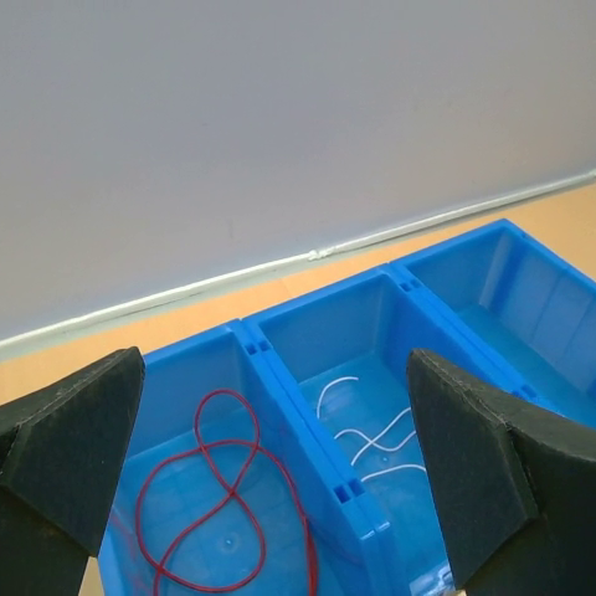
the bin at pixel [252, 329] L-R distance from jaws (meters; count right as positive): -0.027
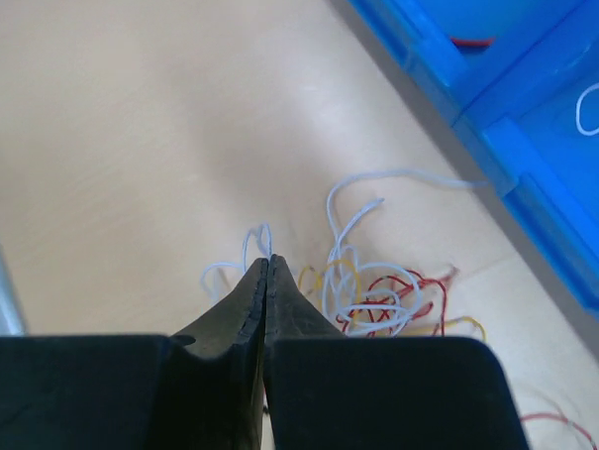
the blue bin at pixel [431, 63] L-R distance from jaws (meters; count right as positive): +0.071
